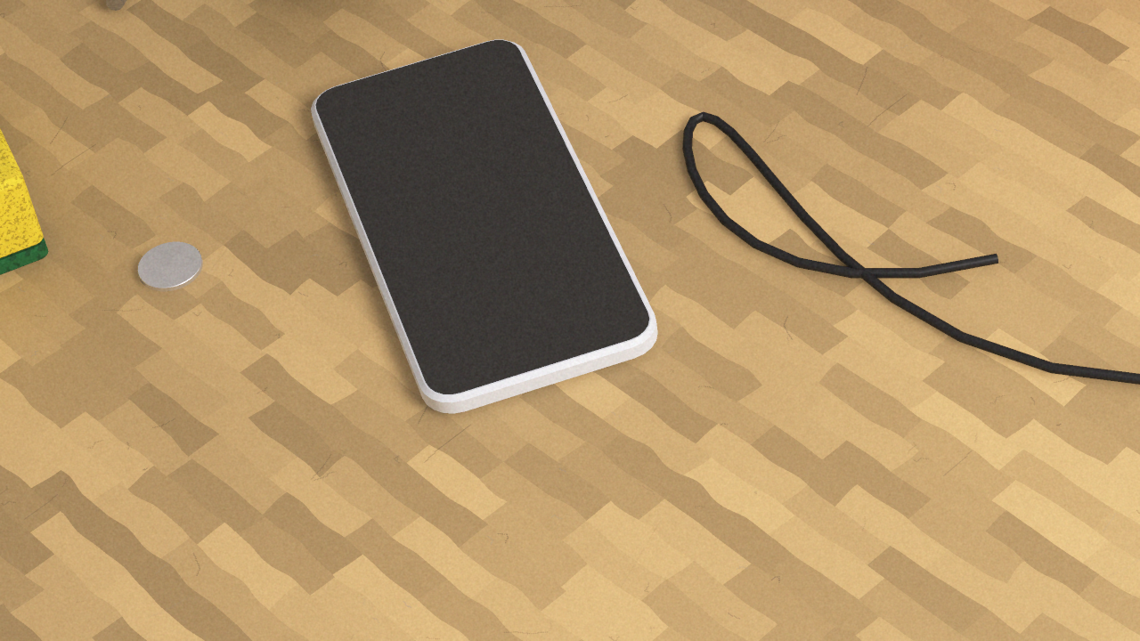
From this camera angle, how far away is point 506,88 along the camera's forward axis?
986mm

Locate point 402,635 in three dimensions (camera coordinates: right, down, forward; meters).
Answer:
(-0.048, 0.091, 0.838)

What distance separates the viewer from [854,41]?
3.265 feet

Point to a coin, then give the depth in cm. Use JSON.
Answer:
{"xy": [169, 266], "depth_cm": 95.3}

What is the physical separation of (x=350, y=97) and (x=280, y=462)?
0.158m

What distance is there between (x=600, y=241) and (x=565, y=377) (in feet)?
0.179

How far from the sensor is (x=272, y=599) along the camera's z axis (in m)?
0.852

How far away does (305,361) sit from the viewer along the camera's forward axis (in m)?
0.919

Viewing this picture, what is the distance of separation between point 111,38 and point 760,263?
0.266 metres

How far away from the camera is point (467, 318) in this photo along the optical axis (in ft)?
2.993

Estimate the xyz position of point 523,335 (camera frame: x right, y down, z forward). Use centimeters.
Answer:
(-1.5, 0.5, 90.4)

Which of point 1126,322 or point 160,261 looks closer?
point 1126,322

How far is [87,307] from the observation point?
3.107 feet

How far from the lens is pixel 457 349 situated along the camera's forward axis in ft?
2.964

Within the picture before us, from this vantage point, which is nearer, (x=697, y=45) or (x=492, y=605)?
(x=492, y=605)

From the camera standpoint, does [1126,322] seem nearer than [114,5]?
Yes

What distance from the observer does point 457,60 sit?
99.9cm

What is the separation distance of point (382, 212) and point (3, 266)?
0.127m
